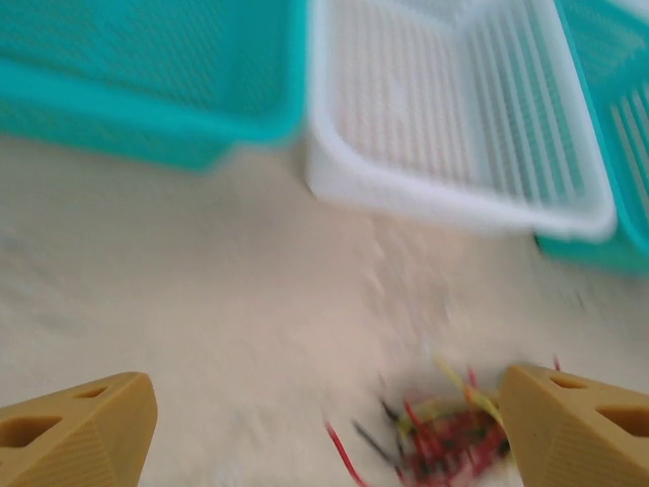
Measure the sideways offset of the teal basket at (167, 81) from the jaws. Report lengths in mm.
Approximately 123 millimetres left.
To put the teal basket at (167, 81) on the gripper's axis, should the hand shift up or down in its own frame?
It's up.
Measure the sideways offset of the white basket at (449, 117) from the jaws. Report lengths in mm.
Approximately 138 millimetres right.
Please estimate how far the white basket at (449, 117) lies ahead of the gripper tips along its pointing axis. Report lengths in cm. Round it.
I'd say 38 centimetres.
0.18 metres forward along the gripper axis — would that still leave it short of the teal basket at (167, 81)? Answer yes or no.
yes
